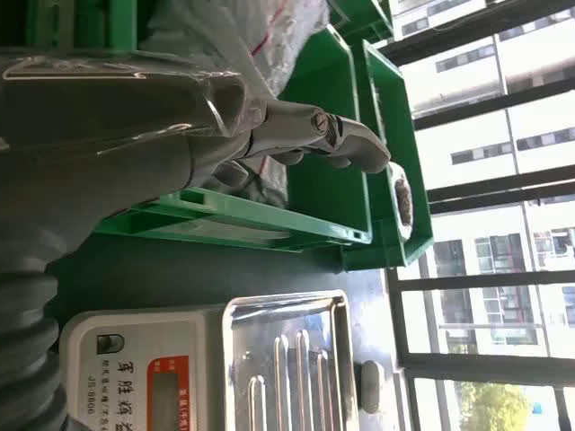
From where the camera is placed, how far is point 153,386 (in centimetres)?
26.3

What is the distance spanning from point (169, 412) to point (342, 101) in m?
0.426

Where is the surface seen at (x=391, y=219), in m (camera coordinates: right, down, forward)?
(0.159, 0.006, 0.597)

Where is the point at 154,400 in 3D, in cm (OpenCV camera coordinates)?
(-9.1, 12.7, 26.2)

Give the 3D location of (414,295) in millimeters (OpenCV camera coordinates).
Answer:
(599, 380, 1824)

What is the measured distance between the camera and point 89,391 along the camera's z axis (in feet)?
0.813

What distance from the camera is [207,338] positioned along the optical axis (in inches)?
11.23

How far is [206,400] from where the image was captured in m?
0.276

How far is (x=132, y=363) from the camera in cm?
26.1

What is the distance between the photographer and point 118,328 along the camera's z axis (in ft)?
0.866

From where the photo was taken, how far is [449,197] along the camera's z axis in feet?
6.031

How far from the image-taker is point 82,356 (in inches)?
9.92

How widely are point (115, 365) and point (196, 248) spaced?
0.143 meters

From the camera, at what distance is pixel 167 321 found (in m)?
0.276

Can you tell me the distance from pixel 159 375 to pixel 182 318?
4.1 centimetres
